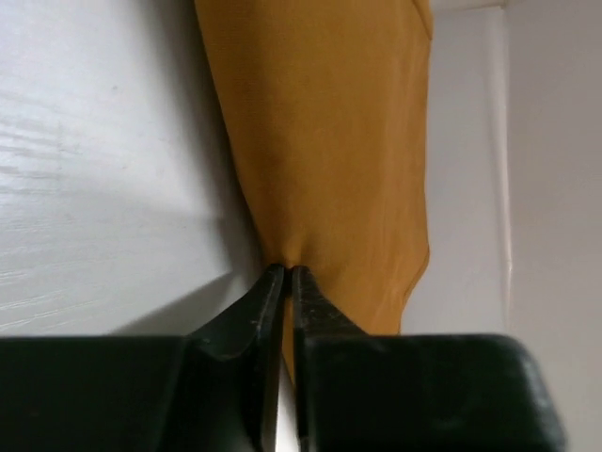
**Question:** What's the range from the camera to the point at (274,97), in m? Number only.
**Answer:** 0.122

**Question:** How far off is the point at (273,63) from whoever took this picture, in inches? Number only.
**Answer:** 4.6

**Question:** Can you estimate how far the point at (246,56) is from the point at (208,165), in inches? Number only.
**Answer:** 1.4

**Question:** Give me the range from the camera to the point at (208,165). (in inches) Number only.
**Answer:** 4.8

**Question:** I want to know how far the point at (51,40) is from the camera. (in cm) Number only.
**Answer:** 7.7

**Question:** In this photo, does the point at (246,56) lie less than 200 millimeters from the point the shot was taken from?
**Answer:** yes

